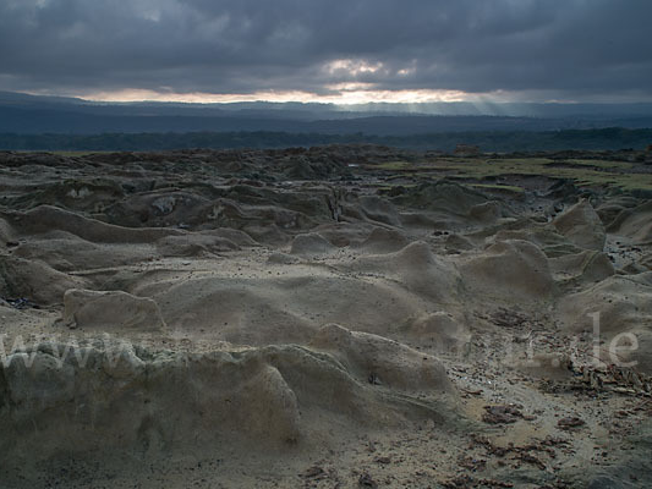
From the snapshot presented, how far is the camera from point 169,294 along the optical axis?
6.39 m

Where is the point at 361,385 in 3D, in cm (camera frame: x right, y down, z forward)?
(29, 114, 427)

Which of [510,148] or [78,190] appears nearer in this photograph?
[78,190]

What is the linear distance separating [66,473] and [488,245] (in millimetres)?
8938

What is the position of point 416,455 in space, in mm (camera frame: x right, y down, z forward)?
(633, 1477, 3720)

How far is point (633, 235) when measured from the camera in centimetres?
1299

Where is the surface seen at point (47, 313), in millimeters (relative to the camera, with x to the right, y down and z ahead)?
(-3305, 819, 6198)

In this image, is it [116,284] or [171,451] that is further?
[116,284]

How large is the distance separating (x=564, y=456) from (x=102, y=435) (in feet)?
10.5

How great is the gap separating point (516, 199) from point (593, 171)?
29.3 ft

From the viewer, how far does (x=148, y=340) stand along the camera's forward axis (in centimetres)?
509

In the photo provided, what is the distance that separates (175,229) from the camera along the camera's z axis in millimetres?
11159

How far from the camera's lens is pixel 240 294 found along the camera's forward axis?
626cm

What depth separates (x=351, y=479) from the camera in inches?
133

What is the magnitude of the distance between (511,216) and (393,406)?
12.4 metres

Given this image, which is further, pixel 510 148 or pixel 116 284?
pixel 510 148

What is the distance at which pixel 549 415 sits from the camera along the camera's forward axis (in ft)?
14.9

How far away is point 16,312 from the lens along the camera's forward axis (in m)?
6.01

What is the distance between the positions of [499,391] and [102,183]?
36.6 feet

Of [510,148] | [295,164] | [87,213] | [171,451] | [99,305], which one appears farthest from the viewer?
[510,148]

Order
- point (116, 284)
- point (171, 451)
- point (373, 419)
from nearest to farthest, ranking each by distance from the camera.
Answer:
point (171, 451) → point (373, 419) → point (116, 284)

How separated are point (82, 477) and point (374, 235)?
7.79 m

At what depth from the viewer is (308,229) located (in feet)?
41.0
